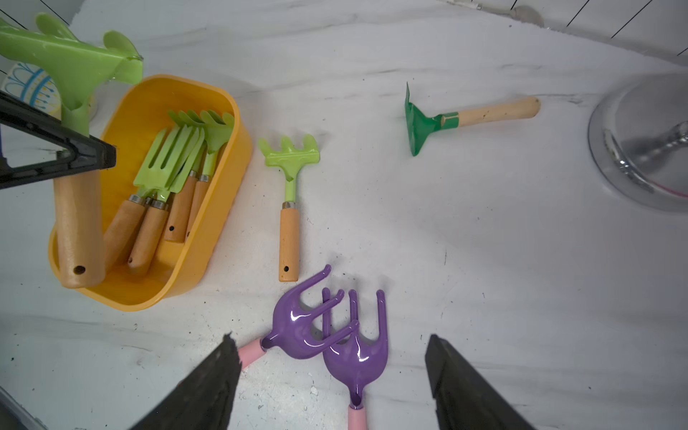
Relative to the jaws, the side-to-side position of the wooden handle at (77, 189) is 19 centimeters left.
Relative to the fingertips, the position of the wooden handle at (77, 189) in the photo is higher.
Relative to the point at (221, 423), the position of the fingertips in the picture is higher.
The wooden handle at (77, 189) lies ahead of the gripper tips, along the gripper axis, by 11 centimeters.
